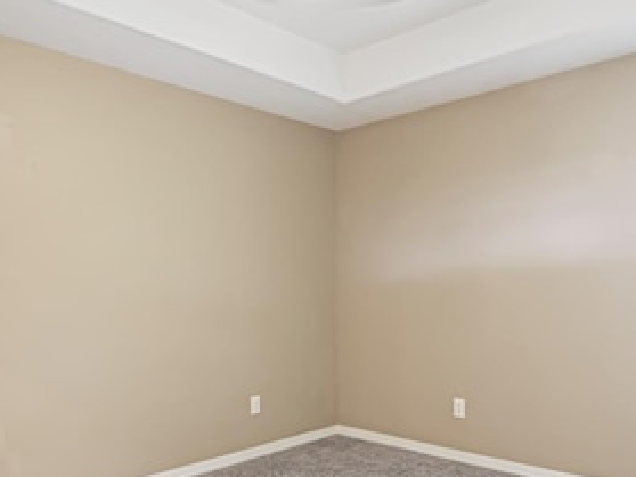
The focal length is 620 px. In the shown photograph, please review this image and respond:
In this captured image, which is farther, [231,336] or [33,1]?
[231,336]

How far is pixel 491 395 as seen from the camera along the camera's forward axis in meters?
3.91

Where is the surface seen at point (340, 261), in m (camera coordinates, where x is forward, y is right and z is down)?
(4.84, 0.17, 0.19)

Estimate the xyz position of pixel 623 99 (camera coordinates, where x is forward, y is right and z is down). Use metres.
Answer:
(3.49, 1.65, -0.74)

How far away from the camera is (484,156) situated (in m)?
4.05

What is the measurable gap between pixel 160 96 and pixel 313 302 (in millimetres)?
1852

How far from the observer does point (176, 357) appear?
371 centimetres

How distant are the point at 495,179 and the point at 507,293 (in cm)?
72

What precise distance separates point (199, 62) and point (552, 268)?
234cm

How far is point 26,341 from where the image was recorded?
119 inches

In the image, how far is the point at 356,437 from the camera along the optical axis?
15.0ft

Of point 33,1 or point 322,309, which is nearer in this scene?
point 33,1

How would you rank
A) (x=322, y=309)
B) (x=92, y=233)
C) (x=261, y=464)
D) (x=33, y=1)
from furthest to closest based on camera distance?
(x=322, y=309), (x=261, y=464), (x=92, y=233), (x=33, y=1)

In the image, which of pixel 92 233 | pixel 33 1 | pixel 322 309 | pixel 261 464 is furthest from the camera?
pixel 322 309

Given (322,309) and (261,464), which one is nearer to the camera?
(261,464)

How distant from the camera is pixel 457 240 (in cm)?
415

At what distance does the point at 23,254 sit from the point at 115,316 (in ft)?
1.99

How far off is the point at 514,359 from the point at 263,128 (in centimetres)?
226

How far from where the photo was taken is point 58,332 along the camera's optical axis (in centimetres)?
315

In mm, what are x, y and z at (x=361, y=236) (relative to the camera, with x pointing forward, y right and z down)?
(4706, 322, -1)

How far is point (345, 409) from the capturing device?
185 inches

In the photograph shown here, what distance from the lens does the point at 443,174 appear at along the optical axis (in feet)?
14.0

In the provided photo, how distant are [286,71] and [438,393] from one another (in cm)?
232
